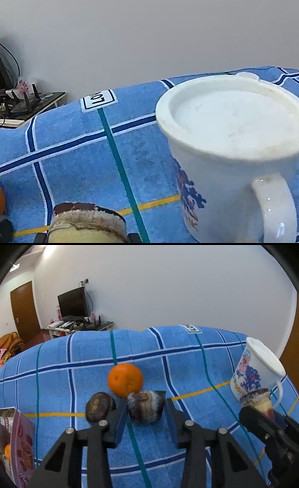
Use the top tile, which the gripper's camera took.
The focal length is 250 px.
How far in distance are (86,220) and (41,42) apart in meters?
1.506

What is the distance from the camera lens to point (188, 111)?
0.508ft

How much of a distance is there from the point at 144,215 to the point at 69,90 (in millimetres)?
1399

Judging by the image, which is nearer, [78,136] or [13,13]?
[78,136]

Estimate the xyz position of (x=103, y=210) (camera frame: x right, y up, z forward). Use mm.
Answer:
(-18, -35, 93)

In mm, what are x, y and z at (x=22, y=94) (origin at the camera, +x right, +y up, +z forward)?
(-790, 197, 1439)

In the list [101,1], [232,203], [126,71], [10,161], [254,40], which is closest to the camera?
[232,203]

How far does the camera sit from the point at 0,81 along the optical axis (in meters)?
1.498

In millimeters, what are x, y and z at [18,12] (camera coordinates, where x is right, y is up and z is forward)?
(-742, 727, 1297)

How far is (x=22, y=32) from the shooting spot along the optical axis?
137.6 cm

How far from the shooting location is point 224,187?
0.123 meters

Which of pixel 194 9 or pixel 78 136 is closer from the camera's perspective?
pixel 78 136

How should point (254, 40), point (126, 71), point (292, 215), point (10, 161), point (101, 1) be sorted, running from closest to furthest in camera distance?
point (292, 215)
point (10, 161)
point (254, 40)
point (101, 1)
point (126, 71)

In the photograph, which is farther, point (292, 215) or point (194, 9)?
point (194, 9)

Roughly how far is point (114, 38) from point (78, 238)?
120.6 cm

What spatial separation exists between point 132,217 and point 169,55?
3.311 ft

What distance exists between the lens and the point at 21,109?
1299 millimetres

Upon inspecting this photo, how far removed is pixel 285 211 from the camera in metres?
0.102

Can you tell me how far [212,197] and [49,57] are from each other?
1482 mm

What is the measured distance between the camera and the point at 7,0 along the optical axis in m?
1.276

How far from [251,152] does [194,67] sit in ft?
3.413

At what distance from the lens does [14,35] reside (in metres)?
1.416

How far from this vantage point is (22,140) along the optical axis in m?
0.234
